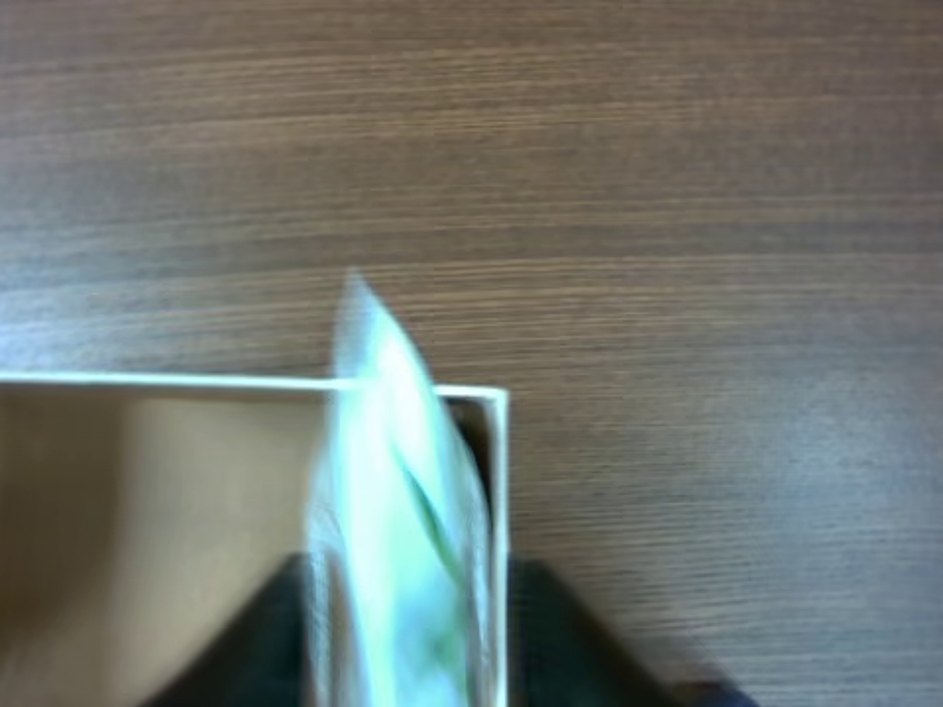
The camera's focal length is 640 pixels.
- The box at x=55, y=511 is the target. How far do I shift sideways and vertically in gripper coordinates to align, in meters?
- left 0.143 m / down 0.085 m
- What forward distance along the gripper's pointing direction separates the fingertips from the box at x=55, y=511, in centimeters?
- 12.2 cm
